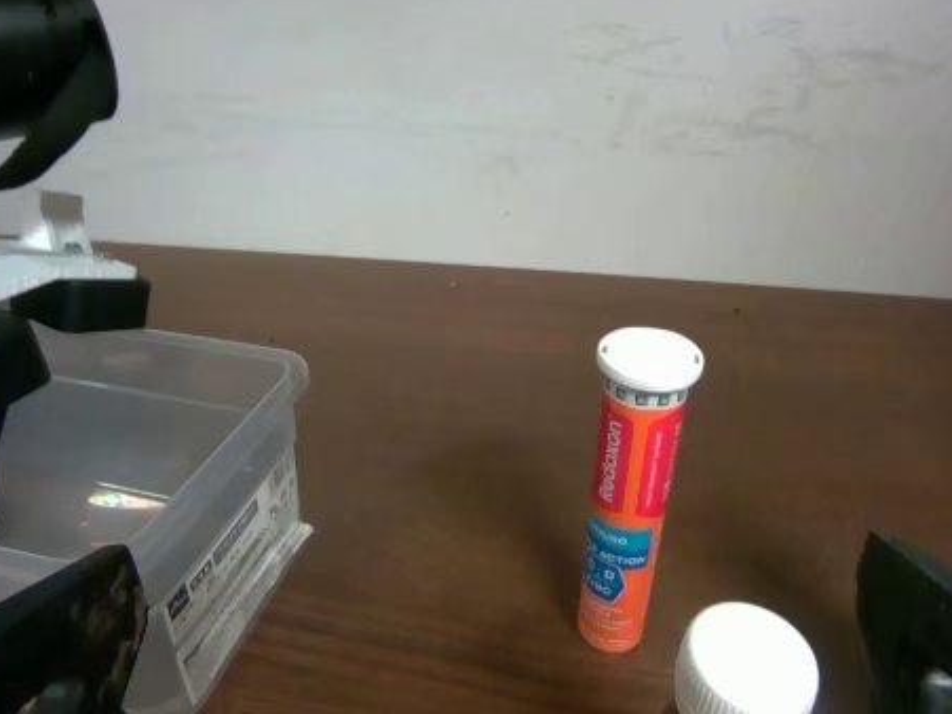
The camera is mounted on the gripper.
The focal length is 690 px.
### Judging by the photo, is the orange tube left of the gripper fingertips or right of them?
right

### Measured from the camera, is the white cap located at column 748, row 664 closer or farther than the orange tube?
closer

### In the photo, does the white cap located at column 748, row 664 sit to the right or to the left of the fingertips?
right

### I need the gripper to get closer to the white cap located at column 748, row 664. In the image, should it go down or up?
down

### In screen terms, is the white cap located at column 748, row 664 up or down from the orange tube?
down

